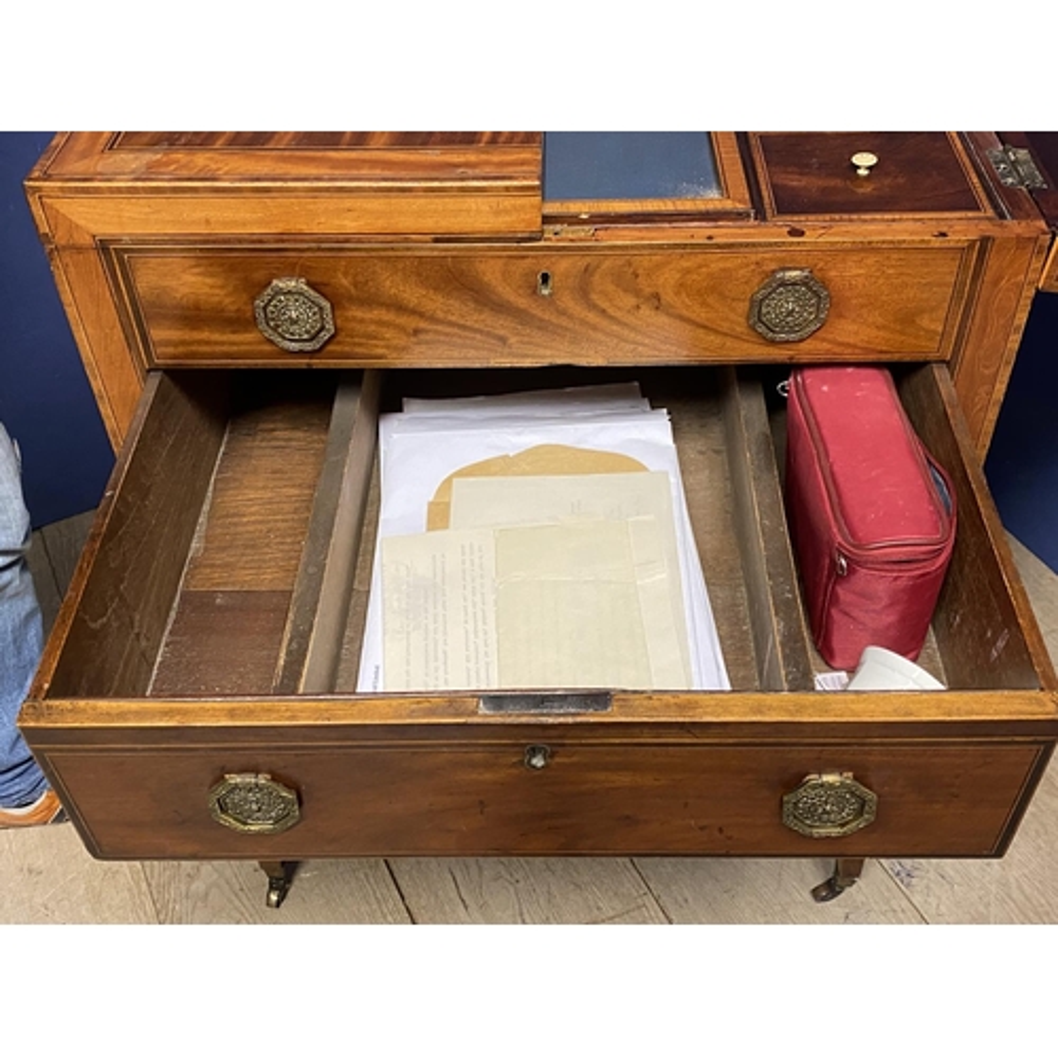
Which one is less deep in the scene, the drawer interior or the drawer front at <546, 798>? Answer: drawer front
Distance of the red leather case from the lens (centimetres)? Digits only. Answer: 124
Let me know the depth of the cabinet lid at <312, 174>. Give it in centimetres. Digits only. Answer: 119
